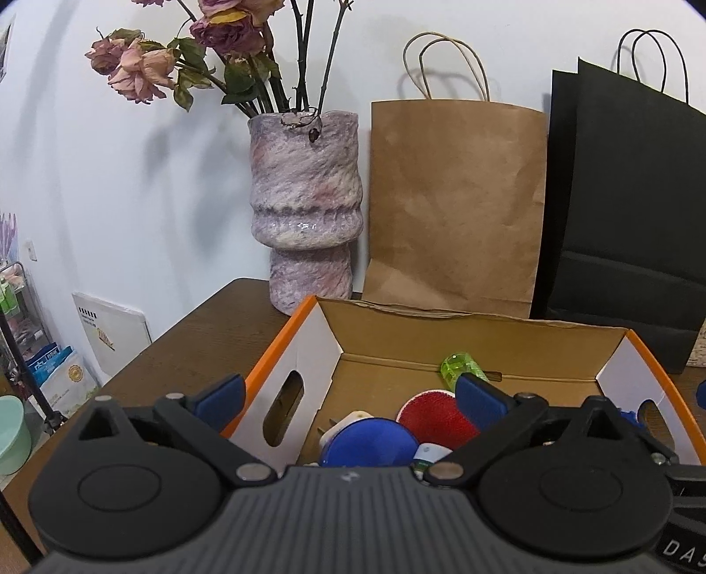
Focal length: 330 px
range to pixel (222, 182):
47.7 centimeters
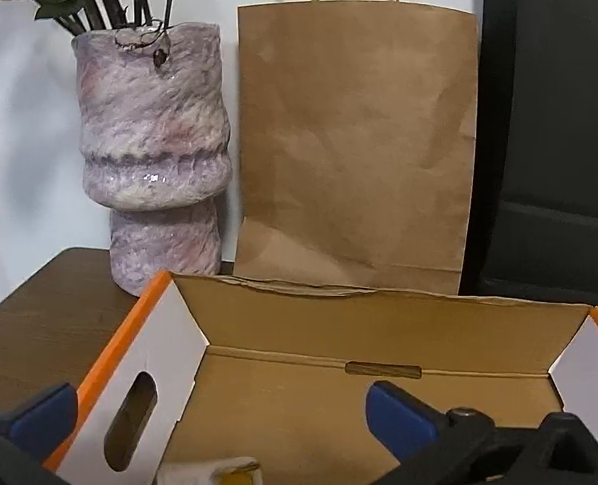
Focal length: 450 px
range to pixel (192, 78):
32.2 centimeters
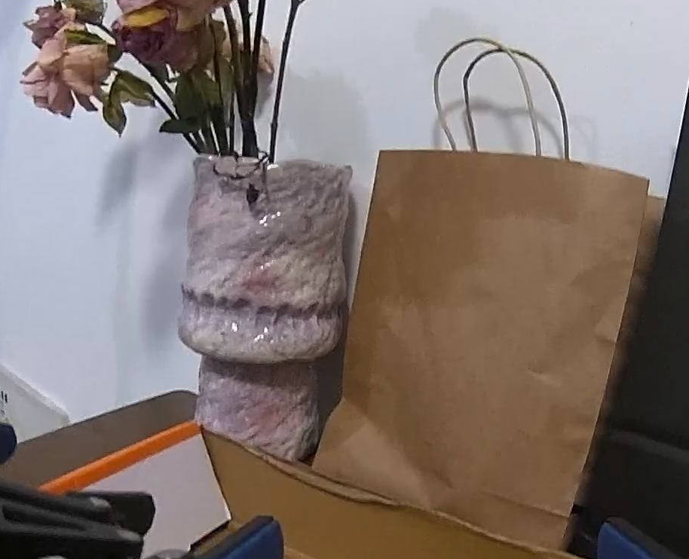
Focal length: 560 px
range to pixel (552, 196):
32.3 centimeters
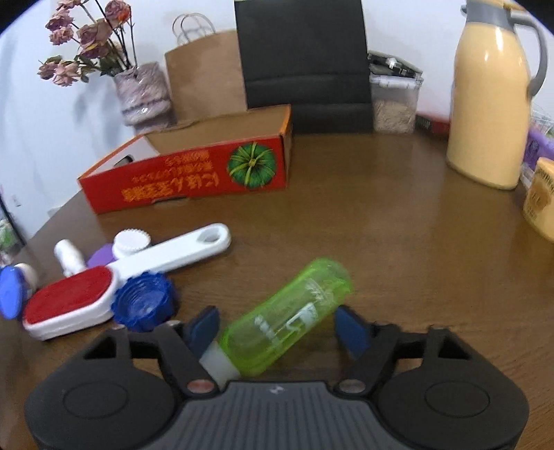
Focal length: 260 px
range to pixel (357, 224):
24.0 centimeters
